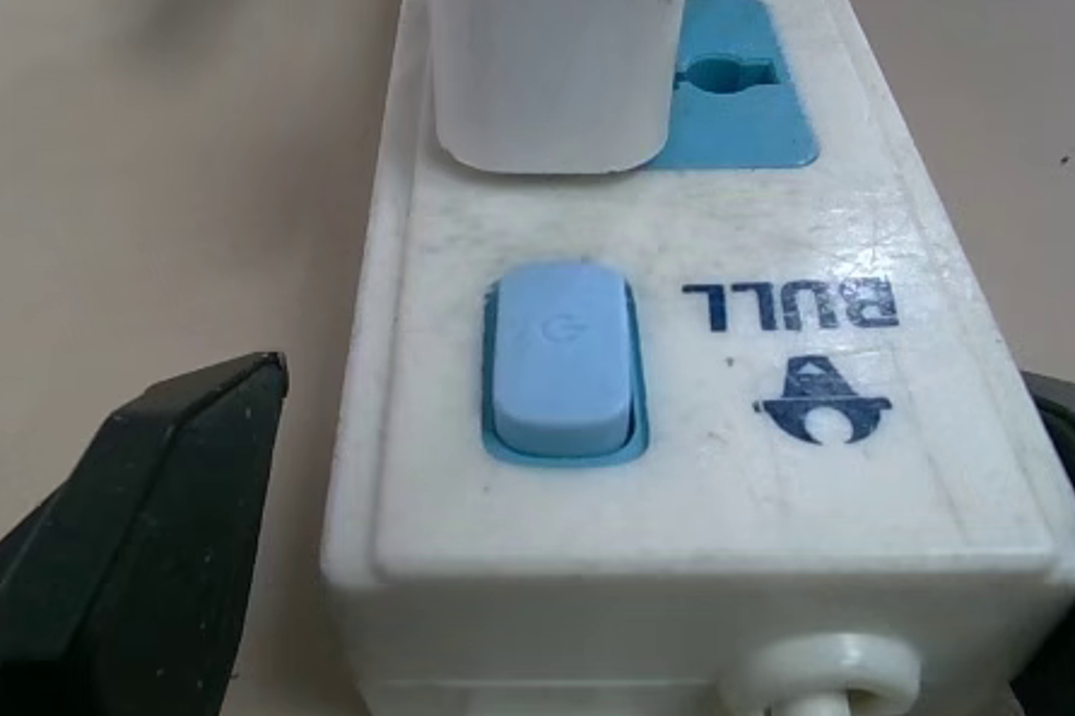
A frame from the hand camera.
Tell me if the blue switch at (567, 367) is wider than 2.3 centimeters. No.
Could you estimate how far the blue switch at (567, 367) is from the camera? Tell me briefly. The z-distance from the camera to the blue switch at (567, 367) is 7.7 centimeters.
